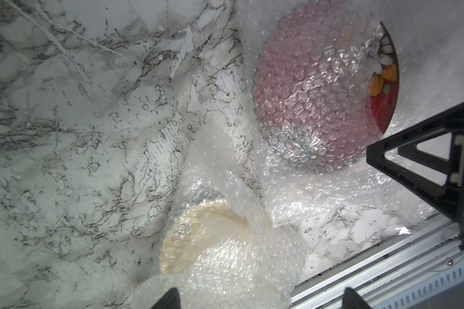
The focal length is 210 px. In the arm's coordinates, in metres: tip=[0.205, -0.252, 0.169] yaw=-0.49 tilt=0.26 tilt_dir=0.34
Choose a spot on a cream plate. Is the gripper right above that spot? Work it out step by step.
Cream plate: pixel (197, 235)
Going straight down, the gripper lands at: (232, 188)
Offset right in the picture ≈ -0.042 m
Offset up in the picture ≈ -0.042 m
Picture right, in the arm's axes = (cos(yaw), sin(yaw)) = (cos(-0.49), sin(-0.49)) = (0.882, -0.471)
Picture up, in the arm's axes = (-sin(yaw), cos(yaw)) = (0.471, 0.882)
Move = offset right × picture right + offset up × picture up = -0.042 × (0.882, -0.471) + (-0.042) × (0.471, 0.882) = (-0.057, -0.017) m
Target = tip + move = (0.205, -0.252) + (-0.057, -0.017) = (0.148, -0.269) m
Length of the move = √((-0.057)² + (-0.017)²) = 0.059 m
Lined up (within 0.02 m)? 0.059 ≥ 0.02, so no
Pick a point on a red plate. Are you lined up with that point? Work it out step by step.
Red plate: pixel (319, 89)
Going straight down, the gripper lands at: (232, 188)
Offset right in the picture ≈ 0.090 m
Offset up in the picture ≈ 0.101 m
Picture right, in the arm's axes = (cos(yaw), sin(yaw)) = (cos(-0.49), sin(-0.49)) = (0.882, -0.471)
Picture up, in the arm's axes = (-sin(yaw), cos(yaw)) = (0.471, 0.882)
Move = offset right × picture right + offset up × picture up = 0.090 × (0.882, -0.471) + 0.101 × (0.471, 0.882) = (0.127, 0.047) m
Target = tip + move = (0.205, -0.252) + (0.127, 0.047) = (0.332, -0.205) m
Length of the move = √(0.127² + 0.047²) = 0.135 m
Lined up (within 0.02 m)? 0.135 ≥ 0.02, so no
